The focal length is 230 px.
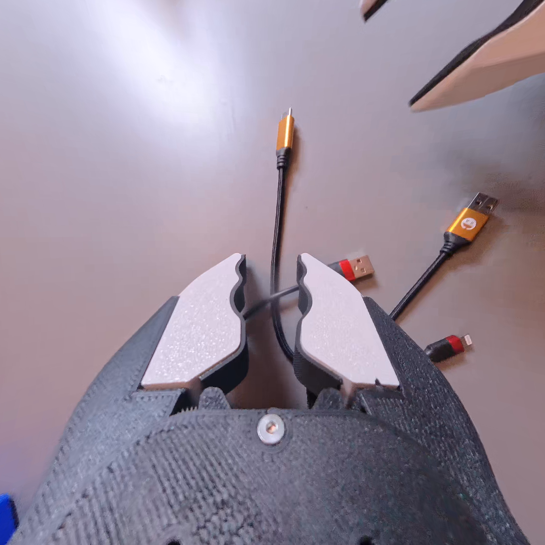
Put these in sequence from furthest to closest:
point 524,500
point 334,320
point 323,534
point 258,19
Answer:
point 258,19 → point 524,500 → point 334,320 → point 323,534

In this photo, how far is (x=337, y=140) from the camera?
0.499 ft

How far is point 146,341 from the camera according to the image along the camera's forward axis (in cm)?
7.4

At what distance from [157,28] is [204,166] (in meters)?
0.11

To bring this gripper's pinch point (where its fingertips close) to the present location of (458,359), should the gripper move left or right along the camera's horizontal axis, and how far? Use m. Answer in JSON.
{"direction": "right", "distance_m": 0.112}

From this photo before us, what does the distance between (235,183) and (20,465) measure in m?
0.23

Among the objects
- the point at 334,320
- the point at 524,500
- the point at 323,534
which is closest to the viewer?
the point at 323,534

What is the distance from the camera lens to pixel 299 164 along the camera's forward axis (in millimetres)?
152

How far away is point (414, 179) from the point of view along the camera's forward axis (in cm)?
14.7

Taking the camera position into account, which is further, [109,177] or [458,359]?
[109,177]

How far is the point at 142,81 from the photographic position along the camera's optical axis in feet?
0.53

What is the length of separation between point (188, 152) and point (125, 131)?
0.158ft

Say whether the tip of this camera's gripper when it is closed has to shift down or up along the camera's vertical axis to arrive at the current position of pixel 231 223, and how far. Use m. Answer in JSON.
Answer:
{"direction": "up", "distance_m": 0.024}

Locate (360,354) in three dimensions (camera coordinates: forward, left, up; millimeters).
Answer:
(71, -27, -25)

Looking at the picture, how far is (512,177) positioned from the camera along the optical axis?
14.4 centimetres

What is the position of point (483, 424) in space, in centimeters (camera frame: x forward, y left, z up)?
(13.4, -12.4, -8.9)

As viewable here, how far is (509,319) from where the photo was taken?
0.453 feet

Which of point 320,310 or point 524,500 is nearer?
point 320,310

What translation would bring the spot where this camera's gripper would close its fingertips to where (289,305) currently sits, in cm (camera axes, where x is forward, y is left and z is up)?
(0.2, -1.1, -3.0)

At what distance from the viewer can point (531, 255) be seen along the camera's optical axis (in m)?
0.14

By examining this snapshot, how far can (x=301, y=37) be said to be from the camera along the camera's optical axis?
0.16 meters

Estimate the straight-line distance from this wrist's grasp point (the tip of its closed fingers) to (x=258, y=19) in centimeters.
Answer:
17.0

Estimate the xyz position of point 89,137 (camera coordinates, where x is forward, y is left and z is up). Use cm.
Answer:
(16.1, 12.9, 9.5)

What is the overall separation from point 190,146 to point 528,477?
0.29 meters

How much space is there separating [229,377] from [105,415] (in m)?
0.03

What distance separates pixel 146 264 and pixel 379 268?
15.1 cm
